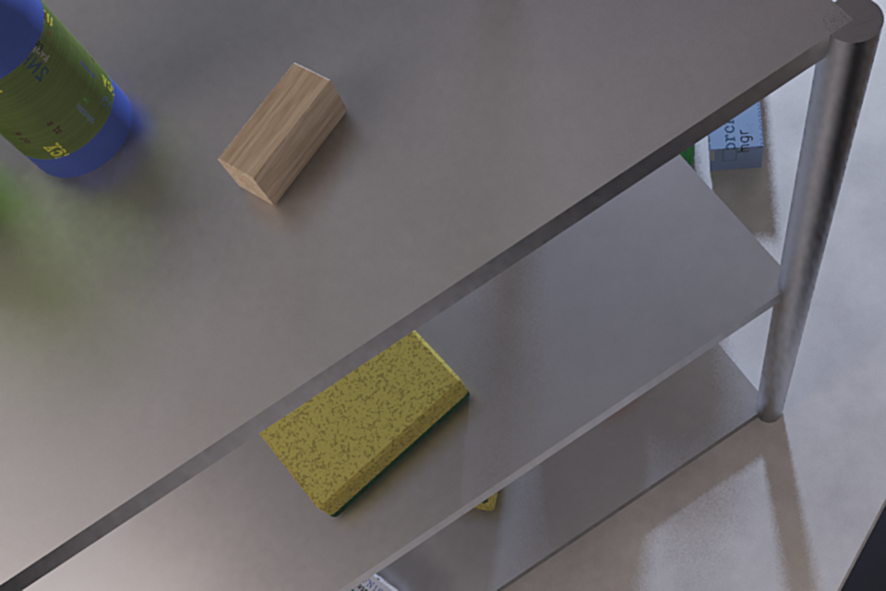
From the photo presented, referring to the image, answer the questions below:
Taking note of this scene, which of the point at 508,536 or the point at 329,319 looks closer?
the point at 329,319

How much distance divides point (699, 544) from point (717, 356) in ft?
0.487

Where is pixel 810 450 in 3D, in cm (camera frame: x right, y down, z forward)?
(28.4, 11.9, 78.1)

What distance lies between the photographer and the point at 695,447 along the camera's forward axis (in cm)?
78.9

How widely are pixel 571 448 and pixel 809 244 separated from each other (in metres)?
0.345

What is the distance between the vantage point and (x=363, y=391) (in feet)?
1.911

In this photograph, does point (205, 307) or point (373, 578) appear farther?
point (373, 578)

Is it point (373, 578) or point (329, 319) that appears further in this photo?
point (373, 578)

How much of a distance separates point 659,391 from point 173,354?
0.519 meters

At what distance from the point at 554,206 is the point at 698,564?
19.37 inches

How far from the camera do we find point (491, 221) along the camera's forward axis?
0.367 meters

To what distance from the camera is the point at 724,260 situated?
1.944 feet

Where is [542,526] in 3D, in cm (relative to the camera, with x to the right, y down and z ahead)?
(7.8, 18.1, 79.1)

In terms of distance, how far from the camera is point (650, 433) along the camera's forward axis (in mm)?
801

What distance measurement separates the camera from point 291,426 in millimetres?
584

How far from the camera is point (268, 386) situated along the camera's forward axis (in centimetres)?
36.1

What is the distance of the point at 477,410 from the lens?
0.590 metres
